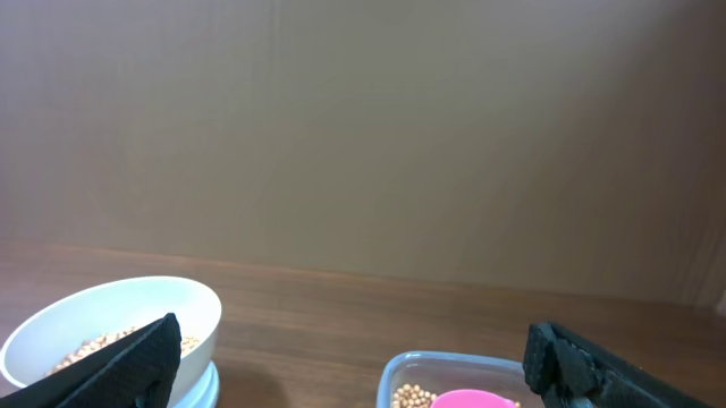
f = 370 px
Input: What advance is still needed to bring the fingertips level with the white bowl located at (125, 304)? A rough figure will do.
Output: Something like 0.24 m.
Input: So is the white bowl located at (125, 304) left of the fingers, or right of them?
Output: It's left for the white bowl located at (125, 304).
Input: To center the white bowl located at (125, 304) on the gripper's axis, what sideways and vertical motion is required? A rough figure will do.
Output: Move the gripper 0.26 m left and 0.19 m down.
